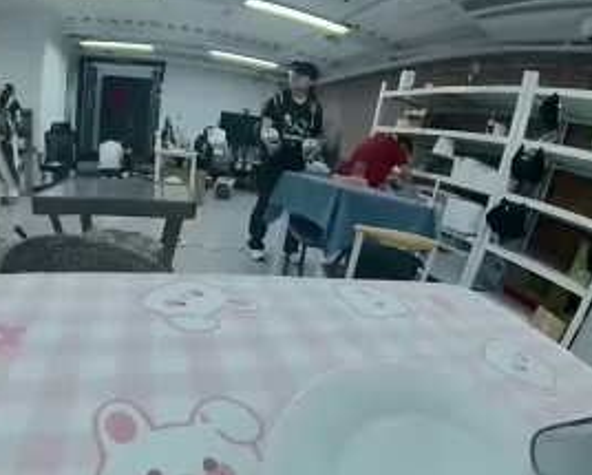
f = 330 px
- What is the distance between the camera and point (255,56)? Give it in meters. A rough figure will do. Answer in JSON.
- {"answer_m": 6.0}
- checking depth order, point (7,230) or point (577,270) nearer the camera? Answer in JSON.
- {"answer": "point (577,270)"}
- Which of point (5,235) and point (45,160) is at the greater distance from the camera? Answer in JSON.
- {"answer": "point (45,160)"}
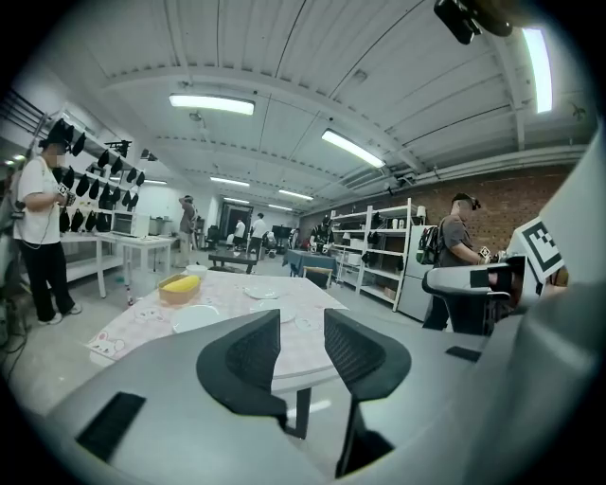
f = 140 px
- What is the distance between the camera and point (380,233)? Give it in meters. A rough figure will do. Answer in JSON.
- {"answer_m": 2.9}
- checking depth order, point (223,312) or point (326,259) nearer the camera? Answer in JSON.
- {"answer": "point (223,312)"}
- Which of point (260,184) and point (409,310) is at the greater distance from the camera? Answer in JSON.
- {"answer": "point (260,184)"}
